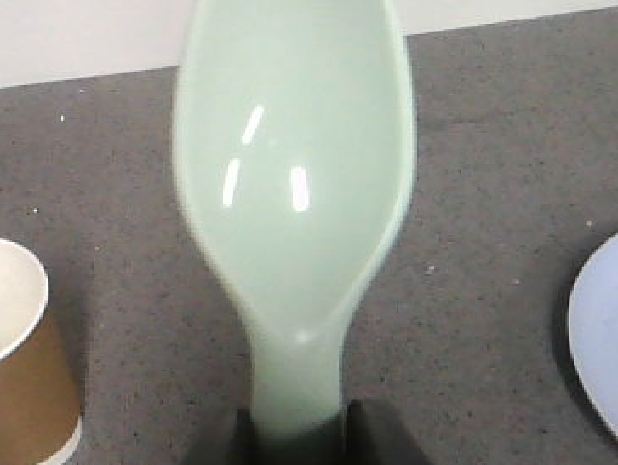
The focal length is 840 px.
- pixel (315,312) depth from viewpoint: 126 mm
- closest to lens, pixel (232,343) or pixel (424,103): pixel (232,343)
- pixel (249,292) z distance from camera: 129 mm
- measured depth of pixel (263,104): 141 mm
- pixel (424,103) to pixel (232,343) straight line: 276 mm
